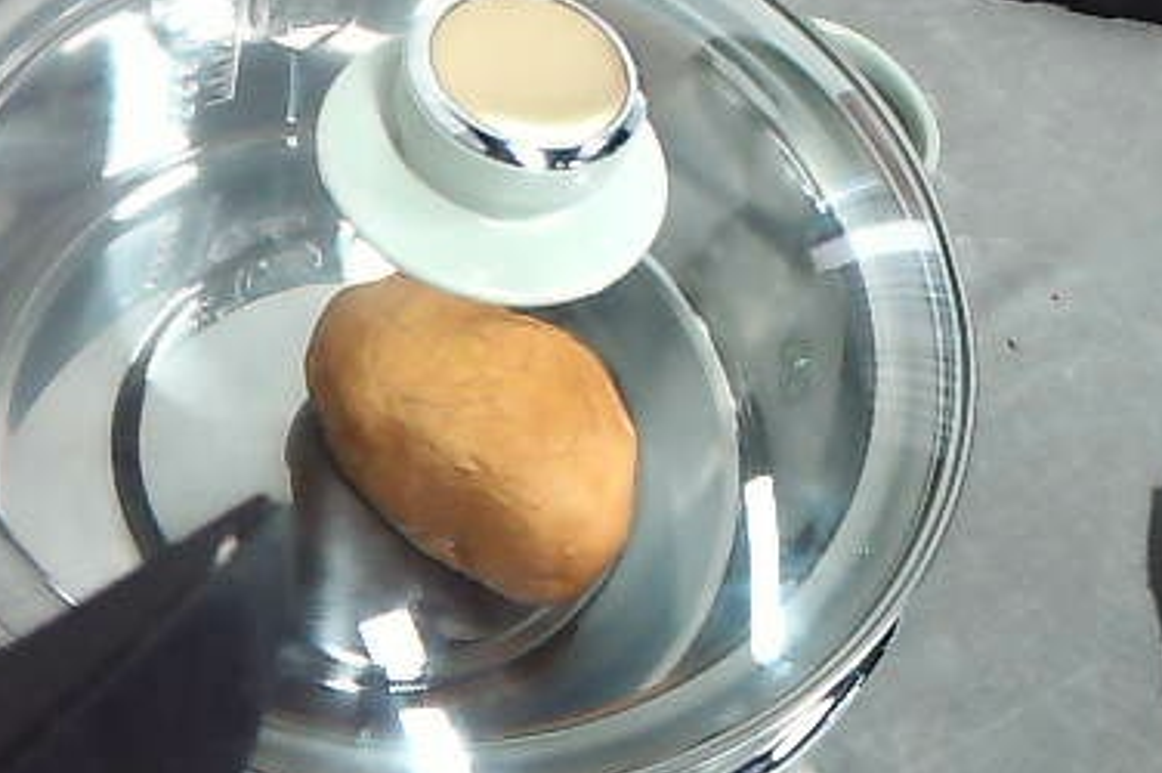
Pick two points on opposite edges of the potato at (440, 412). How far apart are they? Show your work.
Actual size ≈ 8.9 cm
Edges: (313, 339), (633, 522)
Size in the image = √((633 − 313)² + (522 − 339)²) = 369 px
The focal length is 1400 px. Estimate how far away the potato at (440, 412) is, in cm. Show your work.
Distance from the camera = focal length × actual size ÷ size in the image = 1400 × 8.9 ÷ 369 = 33.8 cm
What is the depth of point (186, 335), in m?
0.39
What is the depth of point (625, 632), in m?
0.38
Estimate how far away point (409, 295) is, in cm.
33.7
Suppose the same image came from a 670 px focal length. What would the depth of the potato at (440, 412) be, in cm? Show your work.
Distance from the camera = focal length × actual size ÷ size in the image = 670 × 8.9 ÷ 369 = 16.2 cm
